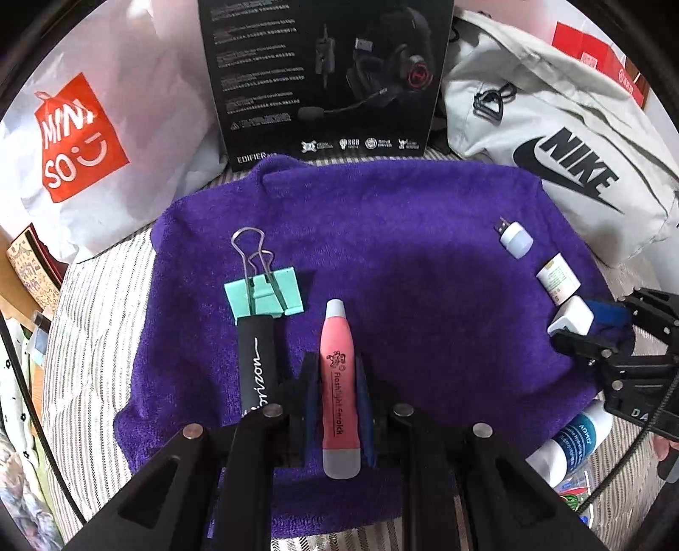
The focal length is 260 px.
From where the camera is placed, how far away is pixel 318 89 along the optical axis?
17.3 cm

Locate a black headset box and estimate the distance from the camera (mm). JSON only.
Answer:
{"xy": [327, 76], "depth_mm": 163}

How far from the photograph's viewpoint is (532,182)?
0.185 metres

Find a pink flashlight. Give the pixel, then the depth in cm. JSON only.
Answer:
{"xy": [340, 390], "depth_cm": 11.0}

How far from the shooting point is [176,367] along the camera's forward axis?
11.3cm

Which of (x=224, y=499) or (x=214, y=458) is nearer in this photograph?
(x=224, y=499)

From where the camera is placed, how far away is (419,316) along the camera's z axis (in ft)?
0.498

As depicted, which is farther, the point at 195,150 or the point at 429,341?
the point at 195,150

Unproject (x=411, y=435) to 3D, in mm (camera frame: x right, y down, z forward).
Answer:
(21, 40, 64)

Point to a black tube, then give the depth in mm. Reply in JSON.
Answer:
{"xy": [257, 365], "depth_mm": 123}

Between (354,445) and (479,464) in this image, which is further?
(354,445)

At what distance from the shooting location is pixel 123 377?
0.132m

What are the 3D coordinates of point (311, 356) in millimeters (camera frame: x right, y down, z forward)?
(-11, 28, 115)

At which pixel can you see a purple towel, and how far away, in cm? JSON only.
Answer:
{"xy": [382, 237], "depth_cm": 18.2}

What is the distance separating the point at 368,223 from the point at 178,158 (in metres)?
0.172

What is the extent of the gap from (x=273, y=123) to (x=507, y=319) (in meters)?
0.249

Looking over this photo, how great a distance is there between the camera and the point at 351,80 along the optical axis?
0.169 metres

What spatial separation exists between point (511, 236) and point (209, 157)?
0.904 feet

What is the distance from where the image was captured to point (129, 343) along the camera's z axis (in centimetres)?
14.5

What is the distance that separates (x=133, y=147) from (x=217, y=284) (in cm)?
12.3

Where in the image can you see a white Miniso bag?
[85, 140]

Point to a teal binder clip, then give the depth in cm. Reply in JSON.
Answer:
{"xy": [263, 293], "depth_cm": 14.2}

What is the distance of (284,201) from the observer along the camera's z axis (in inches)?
6.97
